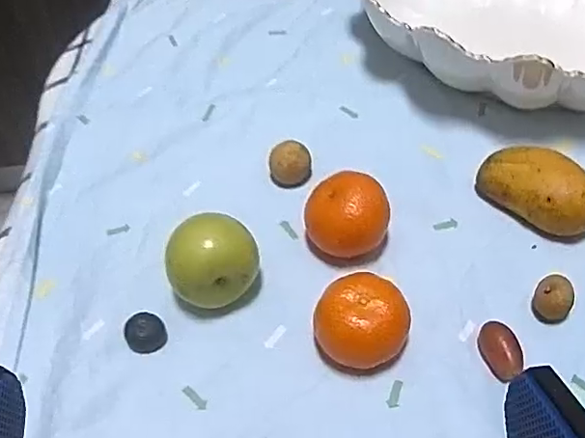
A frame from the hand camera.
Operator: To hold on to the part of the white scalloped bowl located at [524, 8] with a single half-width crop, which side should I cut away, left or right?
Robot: left
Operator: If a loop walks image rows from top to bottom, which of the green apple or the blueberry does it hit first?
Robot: the green apple
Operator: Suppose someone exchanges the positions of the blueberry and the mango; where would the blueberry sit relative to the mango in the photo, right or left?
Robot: right
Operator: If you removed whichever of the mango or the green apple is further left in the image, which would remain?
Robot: the mango
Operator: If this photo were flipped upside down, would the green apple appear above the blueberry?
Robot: no
